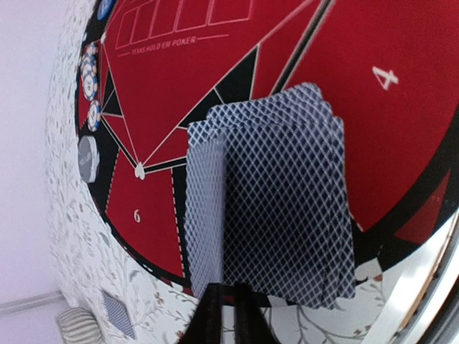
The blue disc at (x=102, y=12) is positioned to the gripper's left.
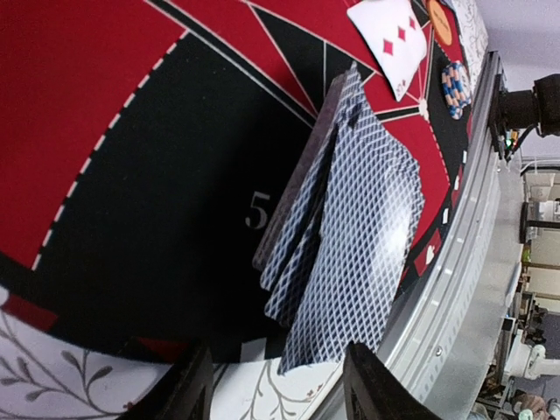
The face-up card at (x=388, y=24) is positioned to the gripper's right.
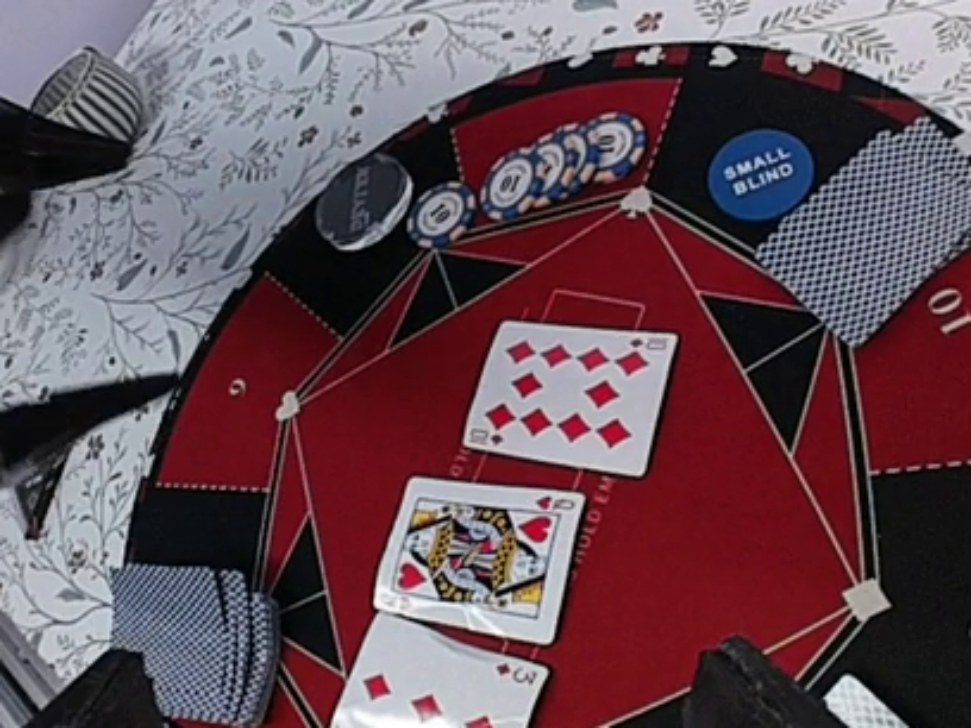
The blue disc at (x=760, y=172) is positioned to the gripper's right.
